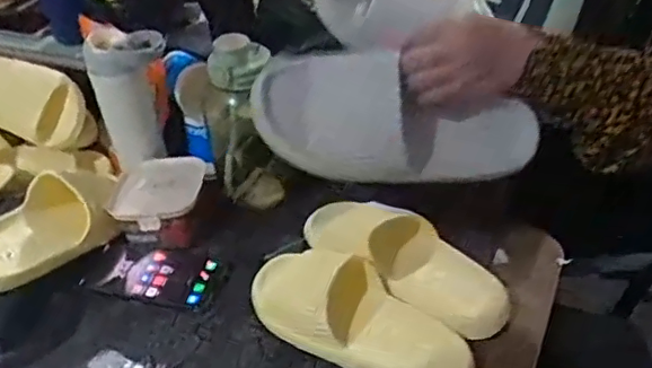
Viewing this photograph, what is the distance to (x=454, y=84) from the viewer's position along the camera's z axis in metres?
0.57

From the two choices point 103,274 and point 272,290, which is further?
point 103,274

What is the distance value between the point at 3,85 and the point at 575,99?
0.75 meters

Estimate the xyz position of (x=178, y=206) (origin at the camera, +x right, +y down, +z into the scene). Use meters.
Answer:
(-0.171, 0.026, 0.750)

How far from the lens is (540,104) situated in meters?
0.59

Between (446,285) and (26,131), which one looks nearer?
(446,285)

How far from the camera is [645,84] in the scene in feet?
1.88

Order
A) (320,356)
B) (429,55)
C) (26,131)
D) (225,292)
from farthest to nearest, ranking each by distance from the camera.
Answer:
(26,131) > (225,292) > (320,356) > (429,55)

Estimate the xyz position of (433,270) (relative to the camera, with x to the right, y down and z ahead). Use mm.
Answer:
(115, 92, 685)

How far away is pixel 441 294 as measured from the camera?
668 millimetres

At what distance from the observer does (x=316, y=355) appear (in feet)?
2.09

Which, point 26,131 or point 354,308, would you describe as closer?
point 354,308

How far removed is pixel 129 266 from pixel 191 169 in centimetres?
14.0

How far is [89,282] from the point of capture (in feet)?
2.48

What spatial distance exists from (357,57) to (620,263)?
1.993ft

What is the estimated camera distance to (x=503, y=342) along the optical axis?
634 mm

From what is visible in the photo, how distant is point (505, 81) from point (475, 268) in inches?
8.42

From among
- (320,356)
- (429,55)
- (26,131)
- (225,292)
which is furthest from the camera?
(26,131)

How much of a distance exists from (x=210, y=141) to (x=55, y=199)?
0.20 meters

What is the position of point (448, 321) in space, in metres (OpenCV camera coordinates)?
(0.123, 0.138, 0.647)

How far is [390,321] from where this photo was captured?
63.5cm

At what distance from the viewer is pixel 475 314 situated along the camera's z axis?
2.149 feet

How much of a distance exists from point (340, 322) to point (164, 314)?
0.20m
